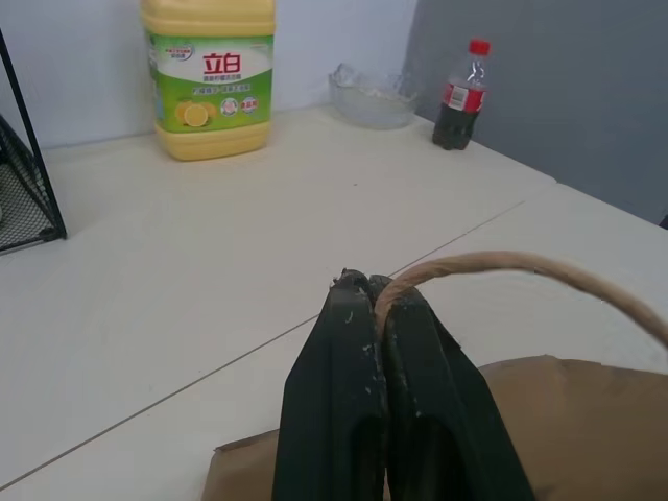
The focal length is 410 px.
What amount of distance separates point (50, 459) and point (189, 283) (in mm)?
156

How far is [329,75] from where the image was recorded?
0.69 m

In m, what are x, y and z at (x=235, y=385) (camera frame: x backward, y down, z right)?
(-0.277, 0.091, -0.065)

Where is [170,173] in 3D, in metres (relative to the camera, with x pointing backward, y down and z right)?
(-0.489, -0.092, -0.192)

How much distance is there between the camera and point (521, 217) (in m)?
0.51

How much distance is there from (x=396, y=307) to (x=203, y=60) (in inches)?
18.01

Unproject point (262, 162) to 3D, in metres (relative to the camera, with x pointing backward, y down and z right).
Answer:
(-0.544, -0.117, -0.092)

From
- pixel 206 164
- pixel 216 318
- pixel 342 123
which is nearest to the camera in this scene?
pixel 216 318

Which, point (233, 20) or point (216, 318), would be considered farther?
point (233, 20)

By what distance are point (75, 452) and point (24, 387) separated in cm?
6.1

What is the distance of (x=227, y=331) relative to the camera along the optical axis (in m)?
0.31

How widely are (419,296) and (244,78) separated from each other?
47.5 cm

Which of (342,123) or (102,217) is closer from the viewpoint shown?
(102,217)

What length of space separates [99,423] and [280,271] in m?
0.18

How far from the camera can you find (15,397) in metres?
0.25

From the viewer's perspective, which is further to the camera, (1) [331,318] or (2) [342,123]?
(2) [342,123]

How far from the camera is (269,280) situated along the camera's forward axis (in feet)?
1.19

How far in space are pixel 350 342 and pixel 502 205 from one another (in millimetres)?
517

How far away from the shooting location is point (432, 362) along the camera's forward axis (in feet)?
0.21

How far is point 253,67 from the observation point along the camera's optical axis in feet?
1.59

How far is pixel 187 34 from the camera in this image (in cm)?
42.7

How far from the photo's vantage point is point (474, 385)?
0.06 m

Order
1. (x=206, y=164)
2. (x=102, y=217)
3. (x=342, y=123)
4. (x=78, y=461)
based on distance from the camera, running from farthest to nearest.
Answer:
(x=342, y=123) > (x=206, y=164) > (x=102, y=217) > (x=78, y=461)
